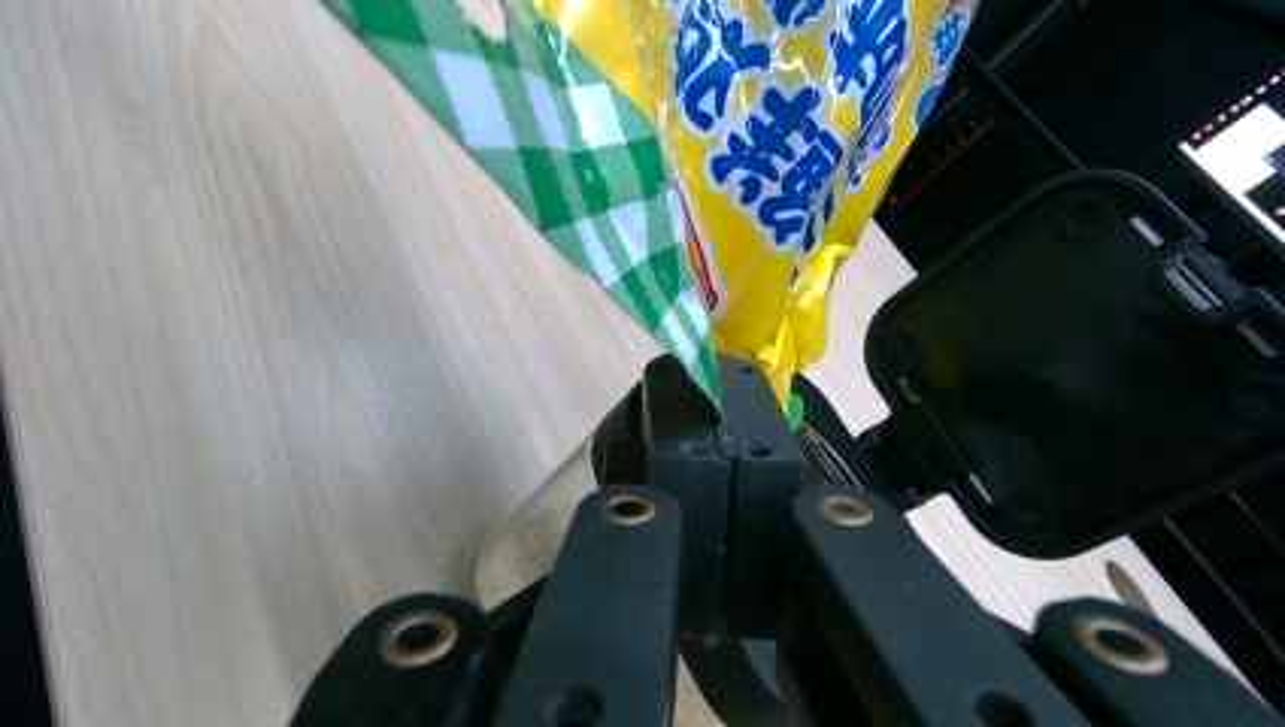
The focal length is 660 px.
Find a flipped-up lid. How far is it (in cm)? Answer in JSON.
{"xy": [1077, 371], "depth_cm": 14.7}
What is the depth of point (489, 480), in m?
0.199
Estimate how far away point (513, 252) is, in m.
0.271
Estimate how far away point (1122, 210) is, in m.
0.143
